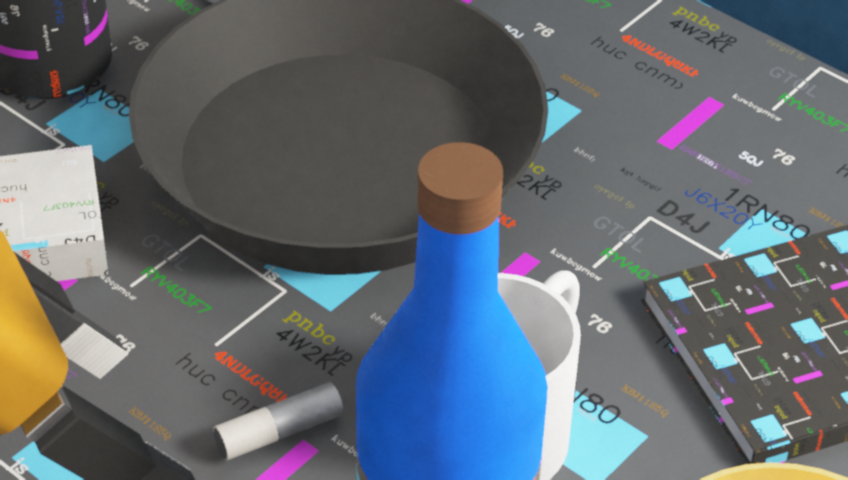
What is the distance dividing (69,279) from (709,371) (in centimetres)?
35.2

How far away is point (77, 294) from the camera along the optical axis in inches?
41.07

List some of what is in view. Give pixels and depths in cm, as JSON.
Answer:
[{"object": "battery", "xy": [278, 421], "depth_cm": 96.0}]

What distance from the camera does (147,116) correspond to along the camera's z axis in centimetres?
109.7

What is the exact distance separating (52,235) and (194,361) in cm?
10.7

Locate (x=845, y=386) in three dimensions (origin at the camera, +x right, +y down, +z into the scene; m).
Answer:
(0.218, 0.076, 0.985)

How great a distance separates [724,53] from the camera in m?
1.202

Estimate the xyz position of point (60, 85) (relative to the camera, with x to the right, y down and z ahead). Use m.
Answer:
(-0.219, -0.093, 1.148)

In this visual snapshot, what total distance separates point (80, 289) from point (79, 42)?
17.1cm

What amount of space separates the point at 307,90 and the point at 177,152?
9.6 centimetres

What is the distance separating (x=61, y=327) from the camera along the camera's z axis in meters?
0.856

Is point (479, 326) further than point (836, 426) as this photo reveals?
No

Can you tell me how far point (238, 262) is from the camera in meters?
1.063

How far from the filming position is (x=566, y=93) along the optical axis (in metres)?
1.172

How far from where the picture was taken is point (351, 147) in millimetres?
1127

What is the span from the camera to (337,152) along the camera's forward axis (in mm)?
1124

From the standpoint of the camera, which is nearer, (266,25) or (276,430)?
(276,430)

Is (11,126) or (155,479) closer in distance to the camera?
(155,479)
